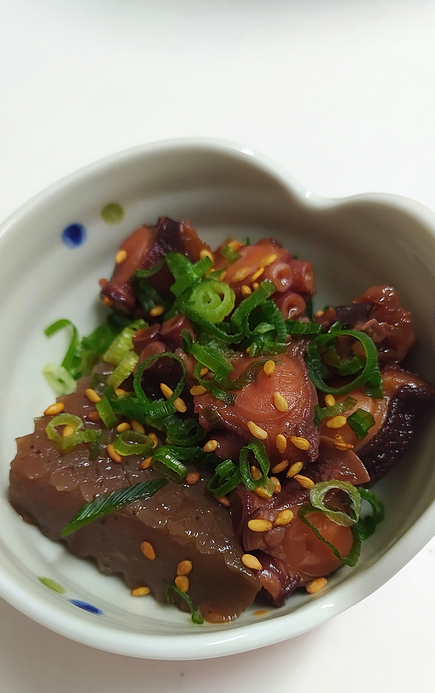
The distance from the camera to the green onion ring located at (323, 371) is 12.0 centimeters.
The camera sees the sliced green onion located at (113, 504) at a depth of 11.0 centimeters.
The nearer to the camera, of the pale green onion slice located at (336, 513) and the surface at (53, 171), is the pale green onion slice located at (336, 513).
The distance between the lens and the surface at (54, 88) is 16.0 centimeters.
